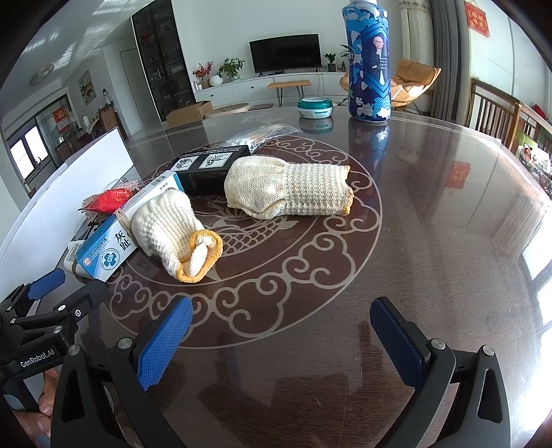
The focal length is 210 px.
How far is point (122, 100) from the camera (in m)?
2.458
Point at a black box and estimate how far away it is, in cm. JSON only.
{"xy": [202, 171], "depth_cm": 19.2}
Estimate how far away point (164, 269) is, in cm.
15.4
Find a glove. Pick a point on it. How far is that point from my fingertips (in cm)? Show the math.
Where the fingertips would meet: pixel (281, 295), depth ≈ 12.9 cm
Glove: pixel (267, 187), depth ≈ 15.1 cm
Forward = object depth - fingertip depth = 15.1 - 12.9 = 2.2 cm
Right of the fingertips ≈ -1.0 cm
Down from the fingertips ≈ -7.3 cm
Distance = √(forward² + right² + down²) = √(2.2² + (-1.0)² + (-7.3)²) = 7.7 cm
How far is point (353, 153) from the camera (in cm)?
23.5
